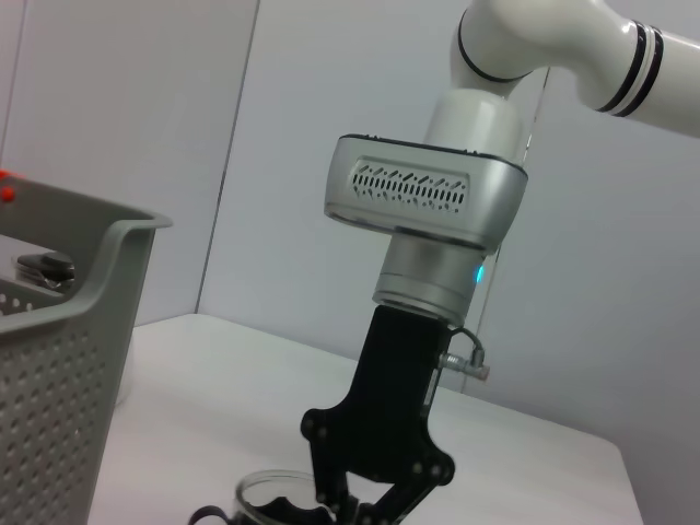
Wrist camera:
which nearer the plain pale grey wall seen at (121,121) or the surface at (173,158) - the plain pale grey wall seen at (121,121)
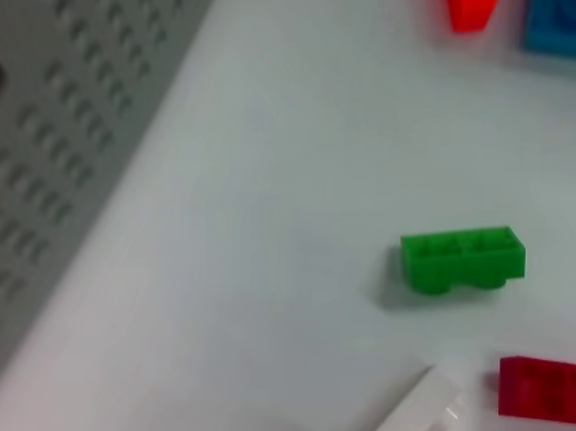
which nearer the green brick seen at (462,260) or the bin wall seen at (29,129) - the bin wall
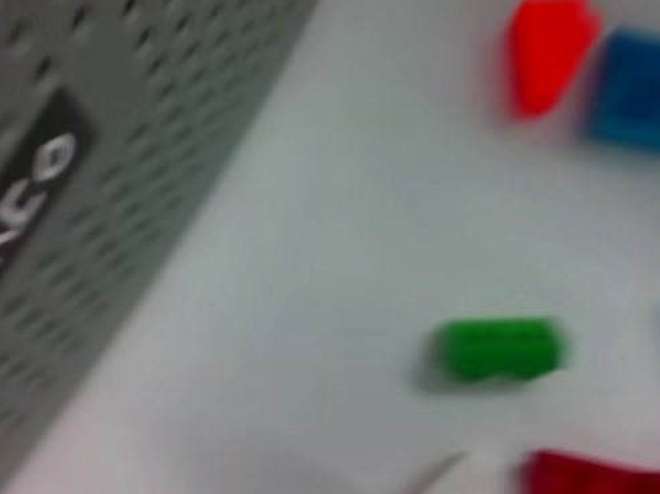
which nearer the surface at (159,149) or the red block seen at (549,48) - the surface at (159,149)
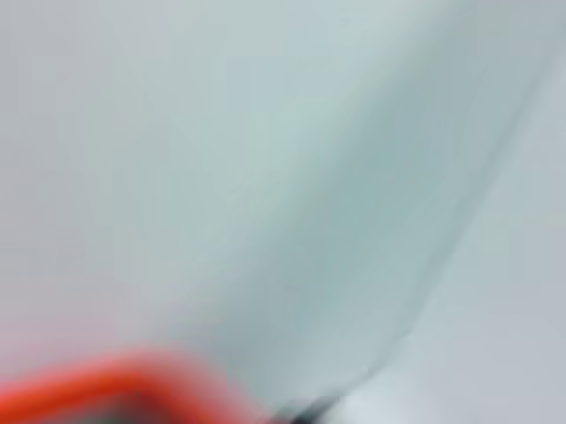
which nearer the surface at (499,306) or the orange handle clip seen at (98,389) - the orange handle clip seen at (98,389)
